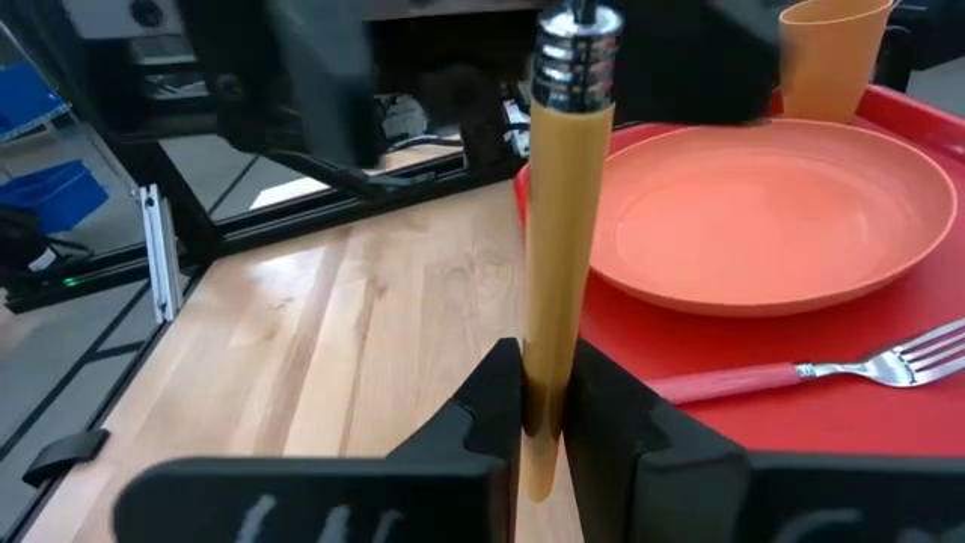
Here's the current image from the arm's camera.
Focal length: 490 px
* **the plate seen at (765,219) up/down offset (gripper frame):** 3 centimeters down
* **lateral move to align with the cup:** 27 centimeters to the right
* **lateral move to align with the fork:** 22 centimeters to the right
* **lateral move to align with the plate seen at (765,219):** 20 centimeters to the right
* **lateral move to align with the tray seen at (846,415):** 17 centimeters to the right
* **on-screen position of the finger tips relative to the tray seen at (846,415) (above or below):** above
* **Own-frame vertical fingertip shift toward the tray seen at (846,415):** down
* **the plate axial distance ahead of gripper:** 26 centimeters
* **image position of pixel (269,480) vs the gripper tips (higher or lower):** lower
